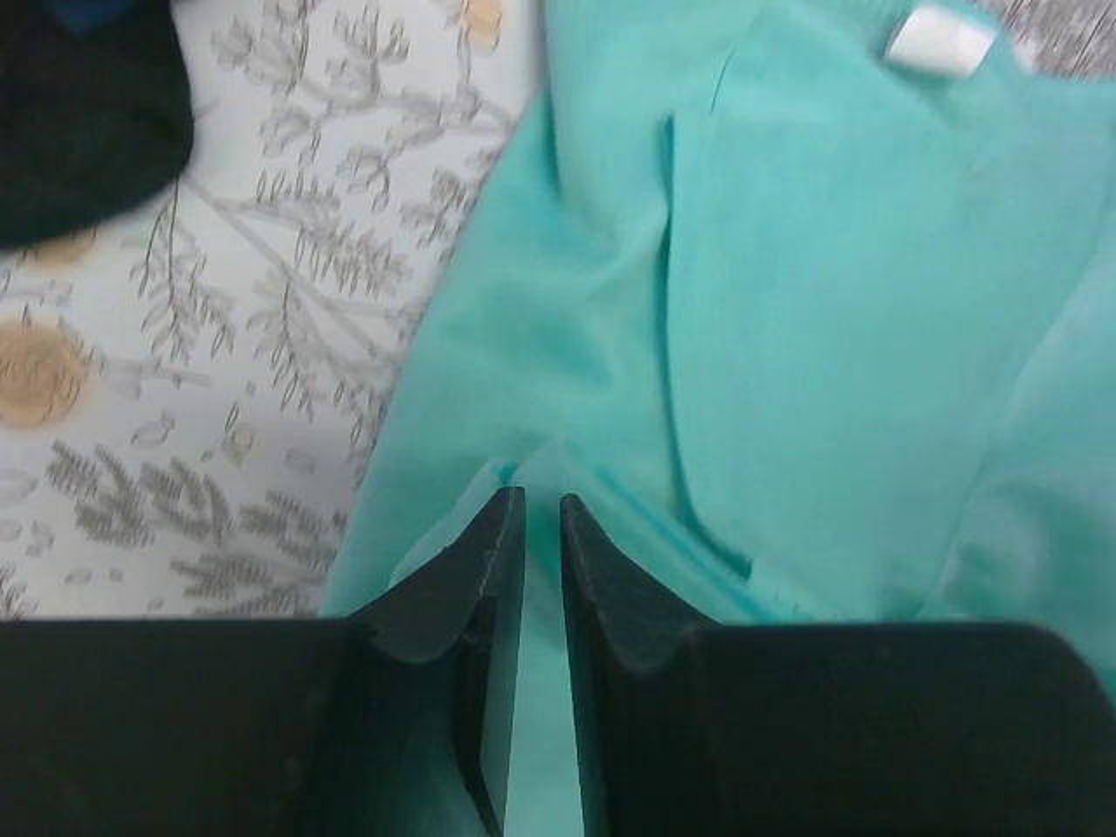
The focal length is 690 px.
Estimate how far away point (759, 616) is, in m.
0.177
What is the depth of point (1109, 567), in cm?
19.7
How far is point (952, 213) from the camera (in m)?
0.206
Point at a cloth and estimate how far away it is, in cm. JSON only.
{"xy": [776, 300], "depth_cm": 19.6}
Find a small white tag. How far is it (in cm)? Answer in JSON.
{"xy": [939, 42], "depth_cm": 20.3}
